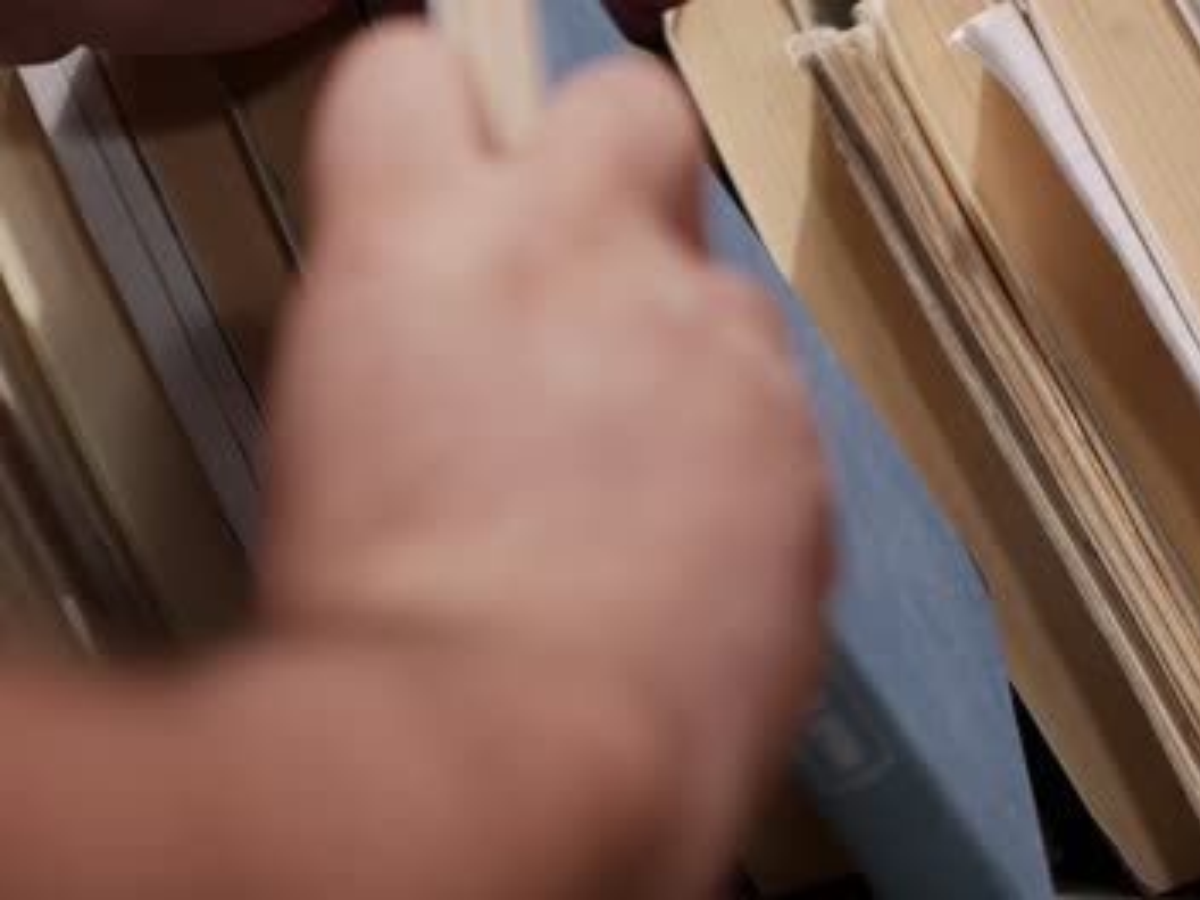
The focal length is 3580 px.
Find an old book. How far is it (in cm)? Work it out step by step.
Location: (151, 277)
Edge pixels: (56, 63), (250, 540)
Apparent size = √((250 − 56)² + (540 − 63)²) = 515 px
True size ≈ 10.4 cm
Depth = focal length × true size / apparent size = 3580 × 10.4 / 515 = 72.3 cm
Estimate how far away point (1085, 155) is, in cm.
75.6
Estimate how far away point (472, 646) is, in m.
0.44
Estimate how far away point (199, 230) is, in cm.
72.9
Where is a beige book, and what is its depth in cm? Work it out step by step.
Location: (209, 196)
Edge pixels: (151, 59), (264, 386)
Apparent size = √((264 − 151)² + (386 − 59)²) = 346 px
True size ≈ 7.0 cm
Depth = focal length × true size / apparent size = 3580 × 7.0 / 346 = 72.4 cm
